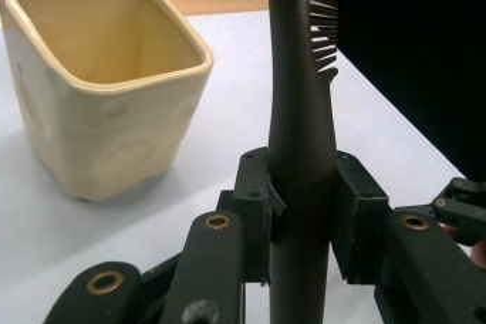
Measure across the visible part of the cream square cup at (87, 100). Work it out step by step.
Physical span ≈ 9.9 cm
Edge pixels: (19, 100), (198, 100)
Span in the image = 198 − 19 = 179 px
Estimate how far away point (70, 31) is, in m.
0.181
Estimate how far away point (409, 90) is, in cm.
94.6
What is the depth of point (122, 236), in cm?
20.7
